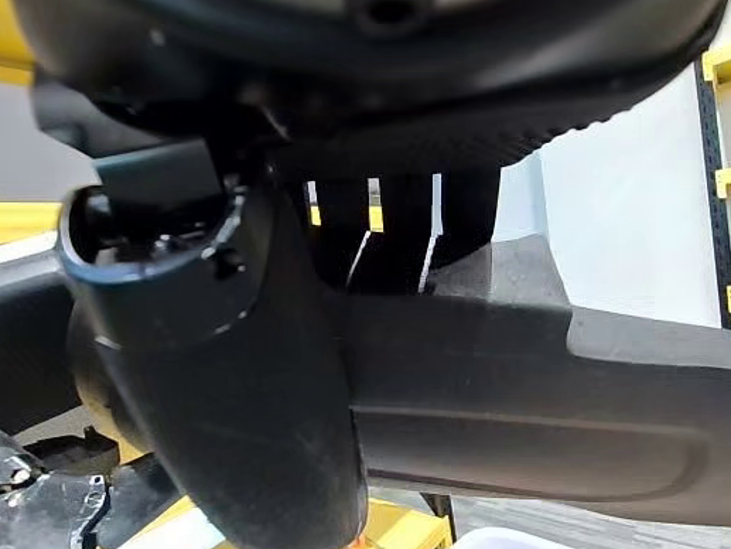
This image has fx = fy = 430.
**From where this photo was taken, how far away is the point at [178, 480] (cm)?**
8.3 cm.

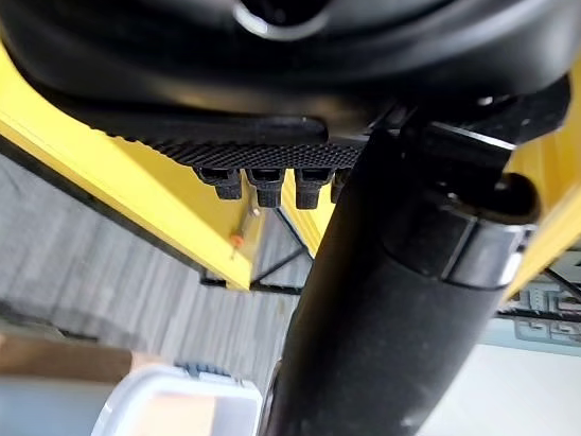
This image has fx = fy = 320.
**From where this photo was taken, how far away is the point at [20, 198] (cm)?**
64.9 cm.

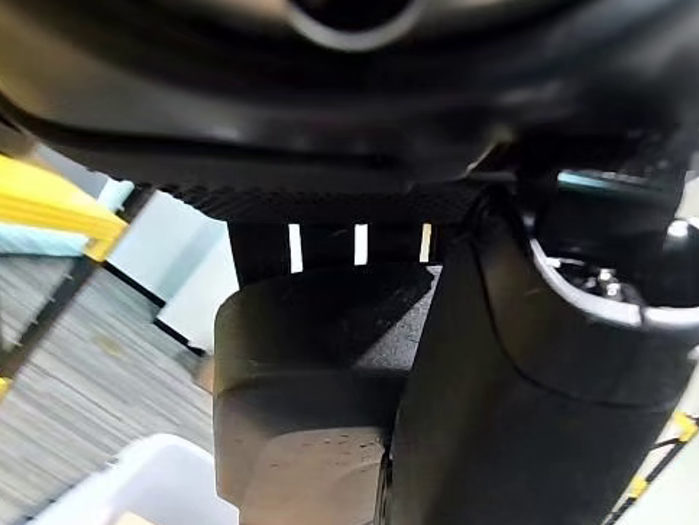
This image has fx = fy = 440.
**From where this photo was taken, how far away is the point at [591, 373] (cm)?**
5.6 cm.

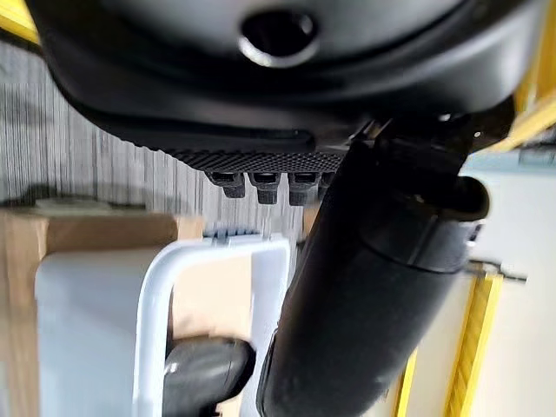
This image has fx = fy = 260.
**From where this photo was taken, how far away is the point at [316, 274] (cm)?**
7.4 cm.

